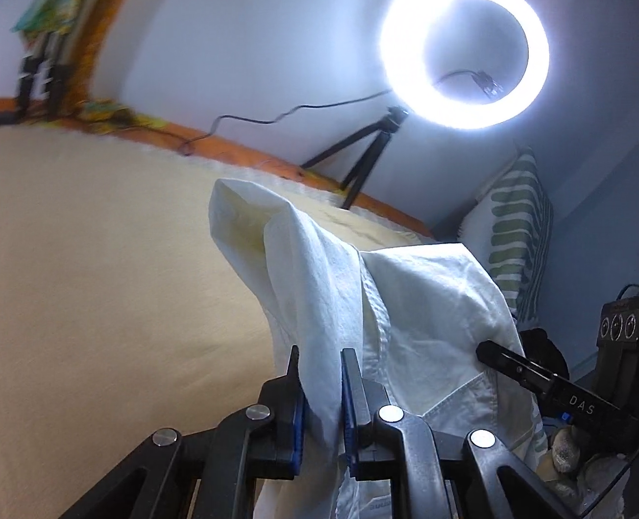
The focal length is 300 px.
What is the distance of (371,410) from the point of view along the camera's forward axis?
76 millimetres

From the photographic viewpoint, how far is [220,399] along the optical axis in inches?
7.04

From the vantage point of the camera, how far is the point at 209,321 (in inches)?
8.36

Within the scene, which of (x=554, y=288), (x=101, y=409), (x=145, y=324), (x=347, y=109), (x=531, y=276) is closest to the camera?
(x=101, y=409)

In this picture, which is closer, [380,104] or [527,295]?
[380,104]

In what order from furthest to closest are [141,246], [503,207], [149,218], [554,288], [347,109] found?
[554,288] → [503,207] → [347,109] → [149,218] → [141,246]

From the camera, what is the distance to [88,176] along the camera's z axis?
219 millimetres

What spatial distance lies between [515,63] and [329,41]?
0.302m

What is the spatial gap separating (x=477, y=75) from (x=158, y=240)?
0.519 m

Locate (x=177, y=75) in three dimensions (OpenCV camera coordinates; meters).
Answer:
(-0.189, -0.250, 0.317)

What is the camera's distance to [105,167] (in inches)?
9.41

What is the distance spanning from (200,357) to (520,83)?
0.554 meters

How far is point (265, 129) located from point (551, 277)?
1.273 metres

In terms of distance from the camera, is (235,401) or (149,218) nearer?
(235,401)

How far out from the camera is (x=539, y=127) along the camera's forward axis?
2.049 ft

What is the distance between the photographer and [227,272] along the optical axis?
0.852ft

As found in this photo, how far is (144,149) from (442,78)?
429 millimetres

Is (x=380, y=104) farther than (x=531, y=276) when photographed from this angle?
No

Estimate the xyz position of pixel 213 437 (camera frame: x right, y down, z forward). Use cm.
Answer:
(-2.6, 4.4, 6.2)

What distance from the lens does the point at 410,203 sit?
2.443 ft

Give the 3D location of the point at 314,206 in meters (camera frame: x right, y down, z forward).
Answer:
(-0.007, -0.078, 0.437)

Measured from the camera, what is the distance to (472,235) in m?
0.776

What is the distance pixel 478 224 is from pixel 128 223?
0.825 m
